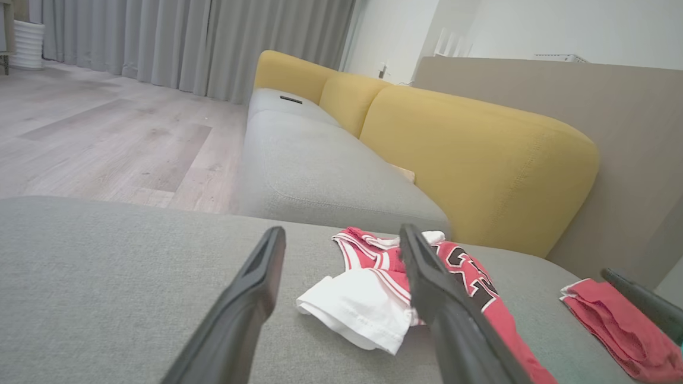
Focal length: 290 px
In camera coordinates, the yellow backrest seen at (471, 161) has a depth of 34.8 inches.
In this image, the depth of pixel (341, 34) is roughly 139.2 inches.
From the viewpoint of this photo, pixel (182, 145) is 66.7 inches away.
